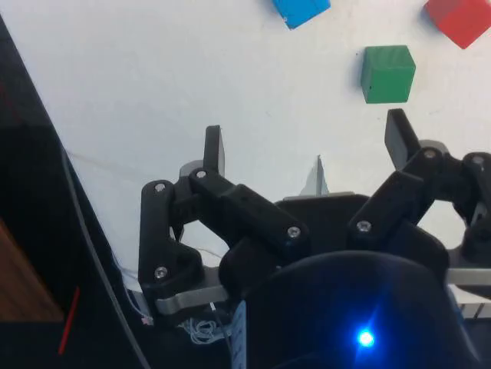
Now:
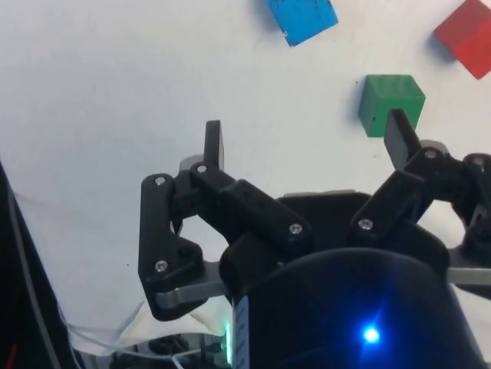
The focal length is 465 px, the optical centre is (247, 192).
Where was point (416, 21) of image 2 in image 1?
out of view
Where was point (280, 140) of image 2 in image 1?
[291, 107]
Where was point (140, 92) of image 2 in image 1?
[168, 71]
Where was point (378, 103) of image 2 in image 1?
[373, 74]
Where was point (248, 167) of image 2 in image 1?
[264, 132]
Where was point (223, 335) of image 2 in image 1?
hidden
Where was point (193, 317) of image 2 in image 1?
hidden
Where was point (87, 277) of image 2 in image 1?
[133, 227]
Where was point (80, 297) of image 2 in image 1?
[129, 244]
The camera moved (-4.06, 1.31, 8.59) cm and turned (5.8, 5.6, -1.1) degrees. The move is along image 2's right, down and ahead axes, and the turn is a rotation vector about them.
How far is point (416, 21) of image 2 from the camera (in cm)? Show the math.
Match in image 1: out of view, so can't triangulate
Depth by eye ≈ 47.3 cm
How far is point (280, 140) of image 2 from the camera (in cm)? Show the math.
Match in image 1: (291, 107)
Lens distortion: small
With the camera's turn undone = (291, 107) rotated by (-5.8, -5.6, 1.1) degrees = (246, 156)
Disparity in x = 246 - 280 = -34 px
Pixels from centre = 246 - 247 = -1 px
Depth = (focal length * move right - pixels from centre * move ahead) / disparity = (465 * (-4.06) - (-1) * 8.59) / (-34) = (-1887.9 - (-8.59)) / (-34) = -1879.31 / (-34) = 55.3 cm
